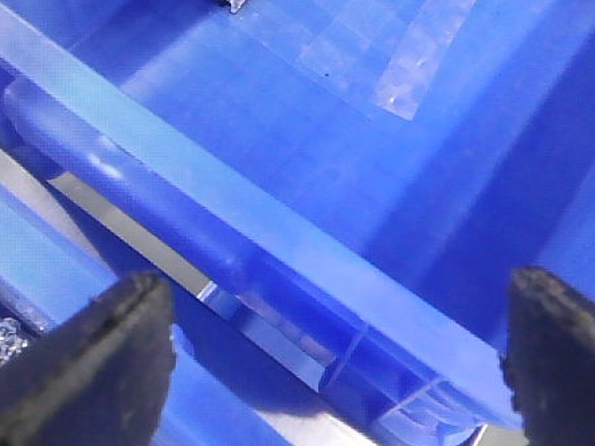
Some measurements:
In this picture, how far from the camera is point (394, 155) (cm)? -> 39.8cm
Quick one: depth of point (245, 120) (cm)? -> 39.8cm
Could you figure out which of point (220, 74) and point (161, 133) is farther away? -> point (220, 74)
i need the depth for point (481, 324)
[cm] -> 36.1cm
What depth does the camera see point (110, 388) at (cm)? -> 9.0cm
